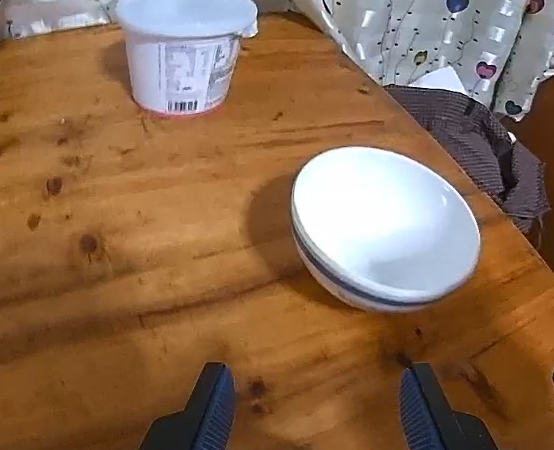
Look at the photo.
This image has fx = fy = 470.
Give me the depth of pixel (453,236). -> 0.266 metres
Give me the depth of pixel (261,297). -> 0.275 metres
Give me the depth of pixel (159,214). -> 0.307 metres
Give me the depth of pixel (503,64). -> 0.820 metres
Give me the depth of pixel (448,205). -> 0.276 metres
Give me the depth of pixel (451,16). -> 0.789 metres
